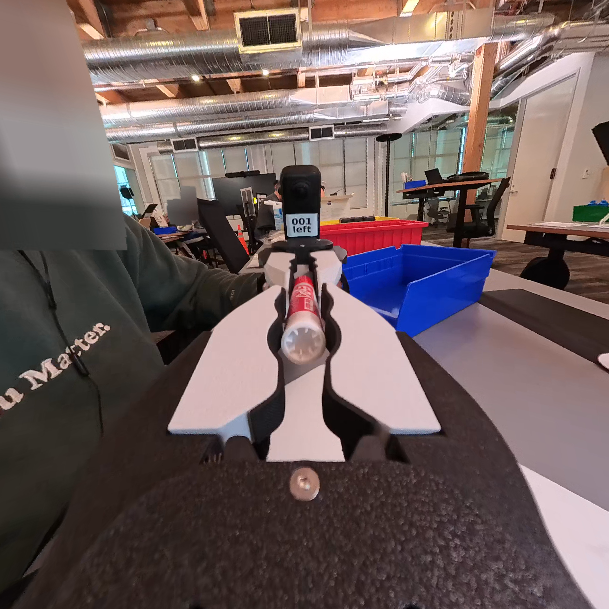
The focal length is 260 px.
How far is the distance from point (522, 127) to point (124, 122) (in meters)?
6.857

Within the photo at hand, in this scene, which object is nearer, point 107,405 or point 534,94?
point 107,405

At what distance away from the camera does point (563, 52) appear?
310.8 cm

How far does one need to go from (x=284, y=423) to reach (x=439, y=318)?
1.081 feet

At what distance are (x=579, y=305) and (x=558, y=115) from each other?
5.388m

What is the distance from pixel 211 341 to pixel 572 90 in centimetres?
591.8

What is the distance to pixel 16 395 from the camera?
0.196m

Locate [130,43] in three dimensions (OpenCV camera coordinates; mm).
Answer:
(-1889, -2824, 2769)

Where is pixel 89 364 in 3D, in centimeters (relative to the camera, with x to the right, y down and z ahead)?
(-21.3, 5.9, 25.3)

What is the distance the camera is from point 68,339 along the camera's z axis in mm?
241

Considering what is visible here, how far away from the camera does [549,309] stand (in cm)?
46.9

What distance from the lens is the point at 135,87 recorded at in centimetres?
393.8

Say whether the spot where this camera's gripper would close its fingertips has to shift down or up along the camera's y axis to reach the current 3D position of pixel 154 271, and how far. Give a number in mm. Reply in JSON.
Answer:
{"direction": "up", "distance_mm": 43}

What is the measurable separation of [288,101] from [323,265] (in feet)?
18.478

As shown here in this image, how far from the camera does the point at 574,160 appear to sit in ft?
12.147

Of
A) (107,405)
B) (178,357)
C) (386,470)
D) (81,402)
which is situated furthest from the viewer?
(107,405)

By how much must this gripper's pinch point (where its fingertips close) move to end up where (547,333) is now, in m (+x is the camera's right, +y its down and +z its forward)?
(0.375, 0.053, 0.250)

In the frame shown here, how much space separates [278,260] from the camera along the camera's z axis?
9.78 inches

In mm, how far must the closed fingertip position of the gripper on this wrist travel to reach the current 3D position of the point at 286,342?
48

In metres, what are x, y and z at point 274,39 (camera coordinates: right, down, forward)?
(-0.318, -2.805, 2.707)

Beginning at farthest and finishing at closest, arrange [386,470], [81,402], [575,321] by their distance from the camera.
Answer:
1. [575,321]
2. [81,402]
3. [386,470]

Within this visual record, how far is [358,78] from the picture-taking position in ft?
14.860

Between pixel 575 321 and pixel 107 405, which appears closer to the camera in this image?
pixel 107 405

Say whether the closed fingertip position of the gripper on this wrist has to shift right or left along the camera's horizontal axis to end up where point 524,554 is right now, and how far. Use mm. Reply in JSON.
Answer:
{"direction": "right", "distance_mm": 38}

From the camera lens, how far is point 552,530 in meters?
0.168

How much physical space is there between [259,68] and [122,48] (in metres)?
1.463
